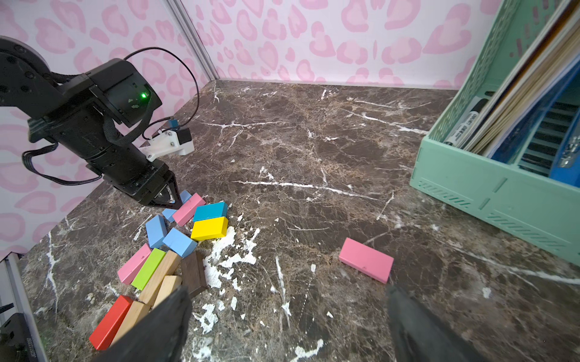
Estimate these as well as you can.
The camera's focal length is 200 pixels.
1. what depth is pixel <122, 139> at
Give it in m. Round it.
0.27 m
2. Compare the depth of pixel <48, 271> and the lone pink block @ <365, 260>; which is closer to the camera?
the lone pink block @ <365, 260>
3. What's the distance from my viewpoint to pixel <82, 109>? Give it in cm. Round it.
25 cm
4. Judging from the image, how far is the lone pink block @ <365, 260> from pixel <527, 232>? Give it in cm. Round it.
18 cm
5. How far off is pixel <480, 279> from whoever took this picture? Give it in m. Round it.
0.23 m
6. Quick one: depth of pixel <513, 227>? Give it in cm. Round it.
23 cm
